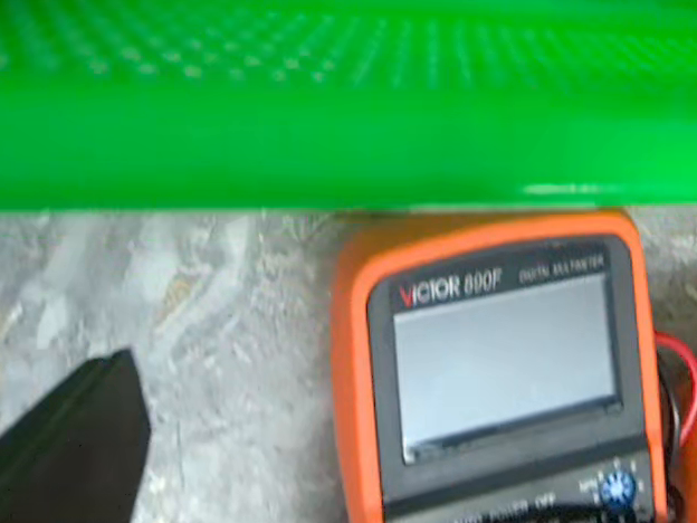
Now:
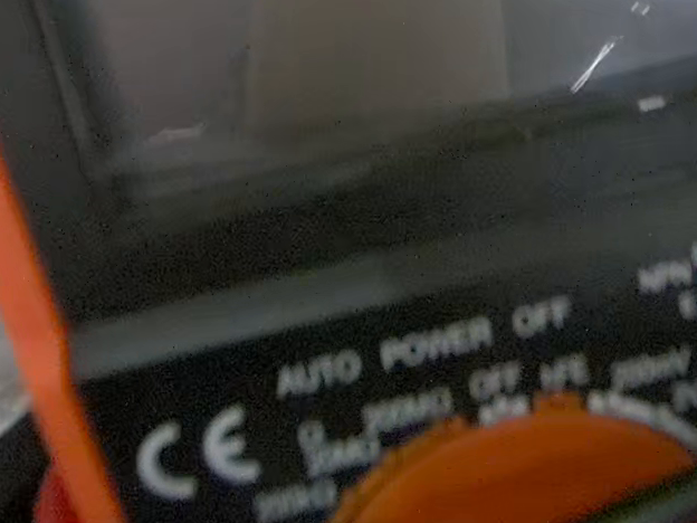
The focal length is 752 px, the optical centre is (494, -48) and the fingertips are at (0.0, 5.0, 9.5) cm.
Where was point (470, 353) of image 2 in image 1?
[520, 516]
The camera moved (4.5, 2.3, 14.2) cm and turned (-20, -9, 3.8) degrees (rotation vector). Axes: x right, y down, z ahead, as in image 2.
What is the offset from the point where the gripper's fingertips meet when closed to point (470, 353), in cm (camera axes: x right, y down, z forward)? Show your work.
Same point in image 1: (520, 516)
Lens distortion: small
Without the rotation = (520, 516) rotated by (20, 9, -3.8) degrees = (651, 180)
Shift in x = 651 - 470 = 181 px
Pixels from centre = 651 - 494 = 157 px
Depth = (focal length · move right - pixels from centre · move ahead) / shift = (752 · 4.5 - 157 · 14.2) / 181 = (3384 - 2229.4) / 181 = 1154.6 / 181 = 6.4 cm
Right of the camera ≈ -0.2 cm
Down from the camera ≈ 3.2 cm
From the fingertips = (right, down, depth) - fingertips = (-0.2, 3.2, 6.4) - (0.0, 5.0, 9.5) = (-0.2, -1.8, -3.1) cm
Would the fingertips close on that exact spot? no
